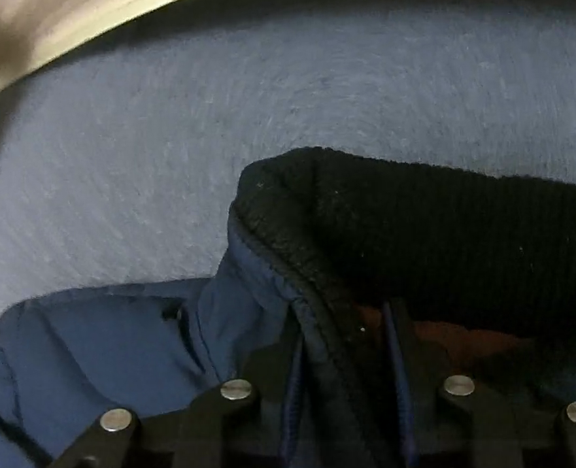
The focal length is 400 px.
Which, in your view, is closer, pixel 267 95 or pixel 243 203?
pixel 243 203

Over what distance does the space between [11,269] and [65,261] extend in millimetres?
70

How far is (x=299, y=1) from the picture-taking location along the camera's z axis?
9.49 inches

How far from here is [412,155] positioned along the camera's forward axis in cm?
17.1

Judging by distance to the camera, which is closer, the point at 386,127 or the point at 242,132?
the point at 386,127

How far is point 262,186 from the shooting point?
0.140 meters

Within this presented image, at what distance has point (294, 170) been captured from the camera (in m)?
0.143

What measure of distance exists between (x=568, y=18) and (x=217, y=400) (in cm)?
25.2

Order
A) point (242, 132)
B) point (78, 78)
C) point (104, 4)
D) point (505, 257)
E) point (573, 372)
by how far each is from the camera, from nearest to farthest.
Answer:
1. point (573, 372)
2. point (505, 257)
3. point (242, 132)
4. point (104, 4)
5. point (78, 78)

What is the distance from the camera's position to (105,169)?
241mm

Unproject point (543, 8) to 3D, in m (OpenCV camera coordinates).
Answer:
(0.148, -0.132, 0.175)

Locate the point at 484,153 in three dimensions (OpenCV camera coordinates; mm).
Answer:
(85, -34, 158)

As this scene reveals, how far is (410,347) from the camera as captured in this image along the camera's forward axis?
0.089 m

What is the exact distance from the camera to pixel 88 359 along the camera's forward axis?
0.506ft

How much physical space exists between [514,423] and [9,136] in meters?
0.438

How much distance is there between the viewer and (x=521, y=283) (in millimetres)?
117

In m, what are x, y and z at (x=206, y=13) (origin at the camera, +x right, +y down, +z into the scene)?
(-0.067, -0.167, 0.273)

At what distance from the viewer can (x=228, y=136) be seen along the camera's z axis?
8.37 inches

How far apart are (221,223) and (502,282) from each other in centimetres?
12.8

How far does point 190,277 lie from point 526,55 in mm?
205

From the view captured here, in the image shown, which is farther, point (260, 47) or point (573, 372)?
point (260, 47)

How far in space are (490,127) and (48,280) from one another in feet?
0.872

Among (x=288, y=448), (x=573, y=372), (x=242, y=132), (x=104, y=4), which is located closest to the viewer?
(x=288, y=448)
